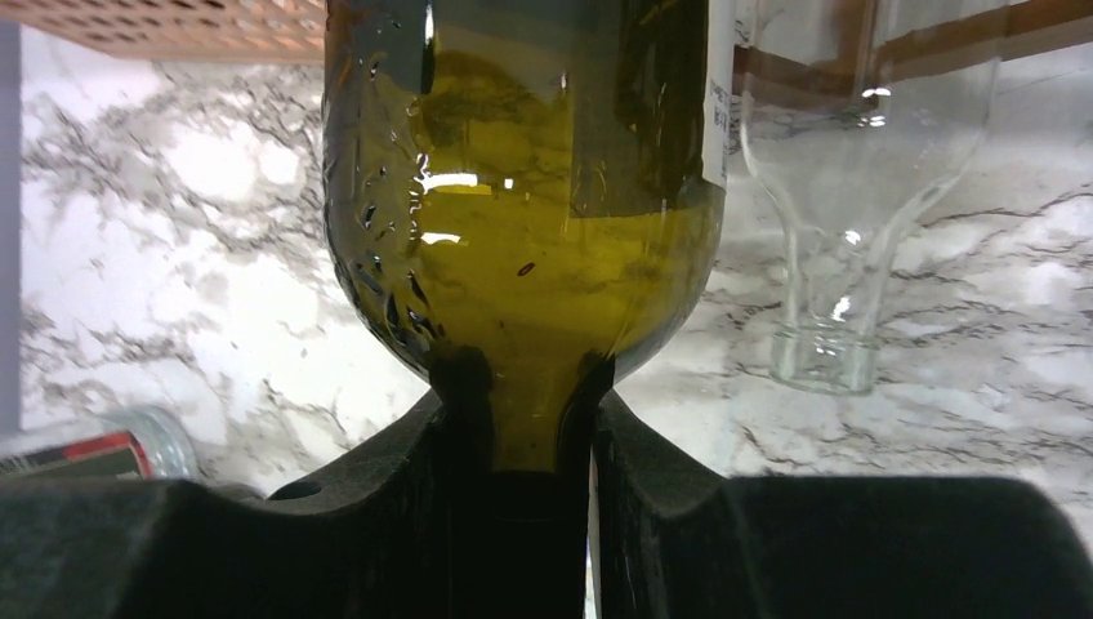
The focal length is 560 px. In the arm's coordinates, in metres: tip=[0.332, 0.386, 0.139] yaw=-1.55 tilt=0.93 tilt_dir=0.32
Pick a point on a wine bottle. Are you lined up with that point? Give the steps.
Wine bottle: at (525, 112)
Going straight down, the gripper lands at: (634, 353)
Offset right in the image: about 0.025 m, after correcting for the viewing angle (in raw pixels, the point is left of the landing spot)
Offset up in the image: about 0.049 m
Image right, in the arm's axes = (cos(yaw), sin(yaw)) = (cos(-1.55), sin(-1.55)) = (0.021, -1.000)
Image up, in the arm's axes = (-sin(yaw), cos(yaw)) = (1.000, 0.021)
Move = offset right * image right + offset up * image up = 0.025 * (0.021, -1.000) + 0.049 * (1.000, 0.021) = (0.050, -0.024) m
New position = tip + move = (0.332, 0.386) + (0.050, -0.024) = (0.382, 0.362) m
Length of the move = sqrt(0.050^2 + (-0.024)^2) = 0.055 m
Lined up (within 0.02 m)? 0.055 >= 0.02, so no
